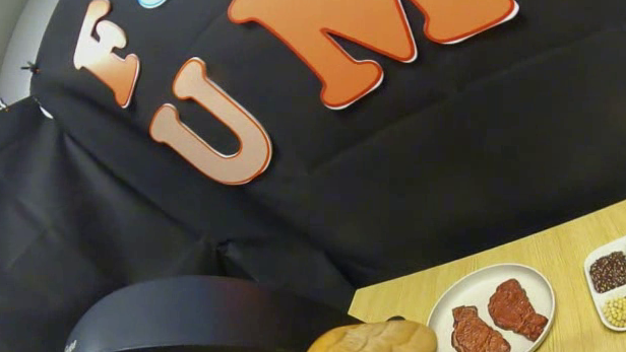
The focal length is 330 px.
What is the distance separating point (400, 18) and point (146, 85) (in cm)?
53.9

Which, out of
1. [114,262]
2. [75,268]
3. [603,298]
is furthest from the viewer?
[114,262]

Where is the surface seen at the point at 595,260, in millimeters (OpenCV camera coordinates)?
(401, 107, 318)

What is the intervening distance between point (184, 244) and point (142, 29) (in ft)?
2.254

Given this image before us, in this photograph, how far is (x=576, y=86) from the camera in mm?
344

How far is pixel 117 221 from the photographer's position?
841mm

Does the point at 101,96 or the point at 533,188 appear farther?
the point at 101,96

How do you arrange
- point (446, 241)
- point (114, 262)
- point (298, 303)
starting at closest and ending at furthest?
point (298, 303), point (446, 241), point (114, 262)

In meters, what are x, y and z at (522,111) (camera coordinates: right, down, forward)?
(0.305, -0.128, 0.407)

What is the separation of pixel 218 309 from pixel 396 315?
1.781ft

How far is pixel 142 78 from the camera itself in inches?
24.95

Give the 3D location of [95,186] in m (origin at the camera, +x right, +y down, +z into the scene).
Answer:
(-0.672, -0.003, 0.849)

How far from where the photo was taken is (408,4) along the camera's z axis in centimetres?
38.9

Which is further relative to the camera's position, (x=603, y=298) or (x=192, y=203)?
(x=192, y=203)

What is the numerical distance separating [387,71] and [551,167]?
311mm

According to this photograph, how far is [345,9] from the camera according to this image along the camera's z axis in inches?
16.74

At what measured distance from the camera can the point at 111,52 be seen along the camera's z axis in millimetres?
618

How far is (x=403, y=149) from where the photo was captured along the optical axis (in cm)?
52.6

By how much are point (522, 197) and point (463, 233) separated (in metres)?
0.146

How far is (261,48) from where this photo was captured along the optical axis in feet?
1.671

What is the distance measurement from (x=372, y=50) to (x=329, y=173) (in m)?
0.272

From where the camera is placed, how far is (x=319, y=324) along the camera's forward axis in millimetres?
118
